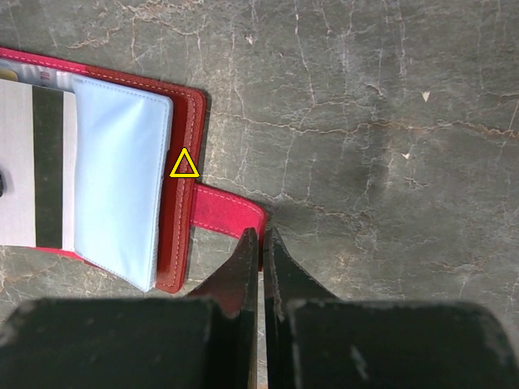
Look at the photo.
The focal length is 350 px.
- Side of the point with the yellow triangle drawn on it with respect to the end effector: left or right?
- I'd say left.
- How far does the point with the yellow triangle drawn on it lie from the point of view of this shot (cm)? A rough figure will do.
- It's roughly 16 centimeters from the lens.
